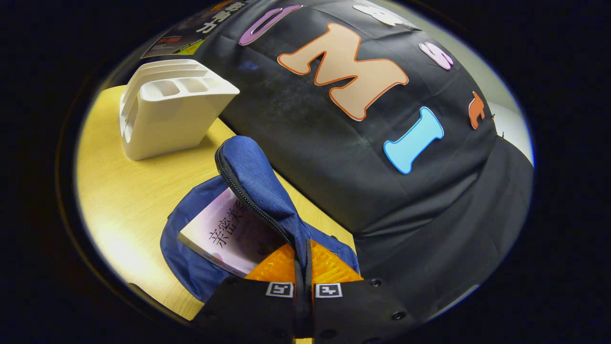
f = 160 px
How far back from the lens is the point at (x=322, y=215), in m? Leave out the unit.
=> 0.545
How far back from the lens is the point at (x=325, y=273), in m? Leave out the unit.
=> 0.078
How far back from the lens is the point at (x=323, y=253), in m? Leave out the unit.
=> 0.104
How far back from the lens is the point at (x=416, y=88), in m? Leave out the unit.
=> 0.343
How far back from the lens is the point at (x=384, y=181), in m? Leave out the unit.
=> 0.493
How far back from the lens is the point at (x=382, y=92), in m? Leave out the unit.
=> 0.367
